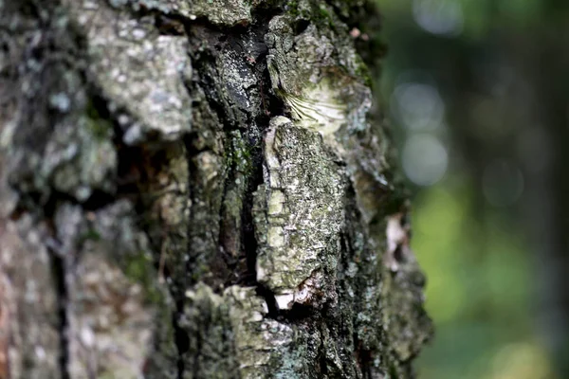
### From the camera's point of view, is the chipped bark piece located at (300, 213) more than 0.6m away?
No

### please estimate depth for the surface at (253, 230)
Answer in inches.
14.6

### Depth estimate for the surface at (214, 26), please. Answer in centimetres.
37.8

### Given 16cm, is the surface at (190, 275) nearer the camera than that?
No

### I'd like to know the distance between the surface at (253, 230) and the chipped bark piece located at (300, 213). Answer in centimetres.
2.5

